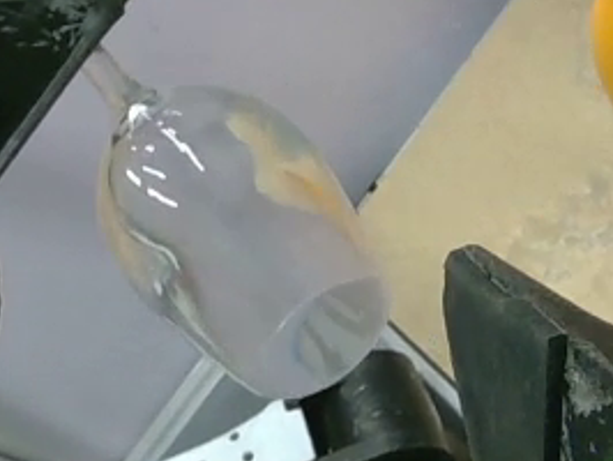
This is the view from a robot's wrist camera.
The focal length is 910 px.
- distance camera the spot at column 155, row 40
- The depth of the spot at column 155, row 40 is 27.2 in.
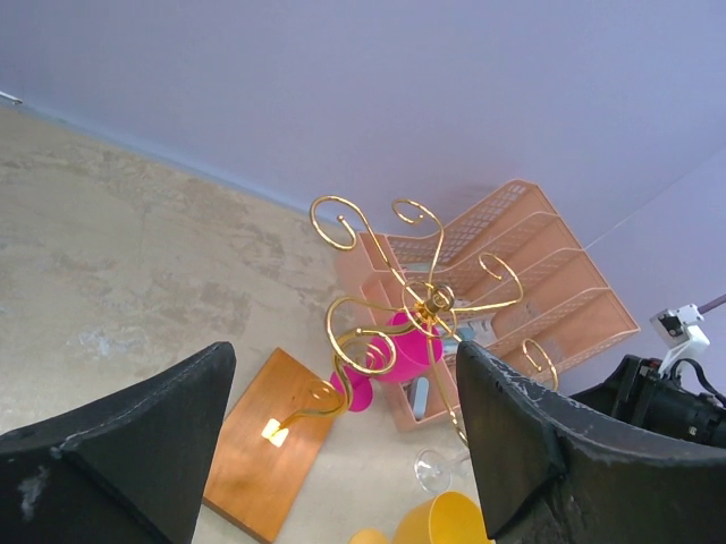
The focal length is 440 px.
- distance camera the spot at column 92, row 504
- The depth of the spot at column 92, row 504 is 2.8 in.
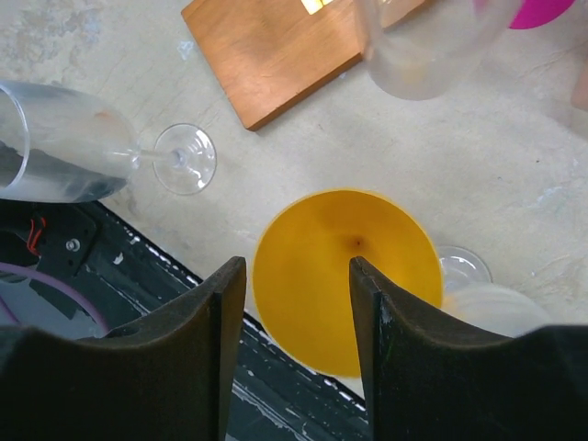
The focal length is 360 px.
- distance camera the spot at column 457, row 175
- The depth of the spot at column 457, row 175 is 11.4 in.
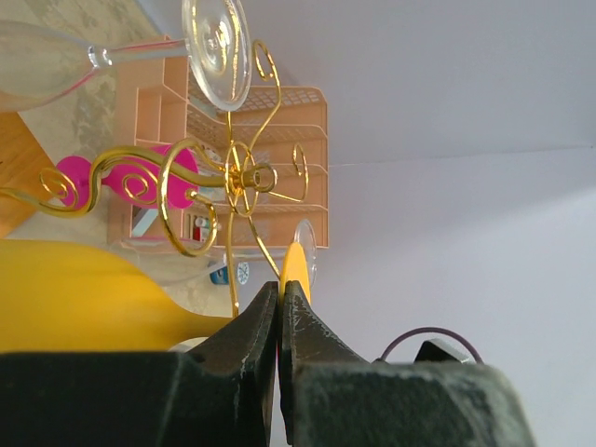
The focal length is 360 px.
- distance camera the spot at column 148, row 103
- The depth of the spot at column 148, row 103 is 22.4 in.
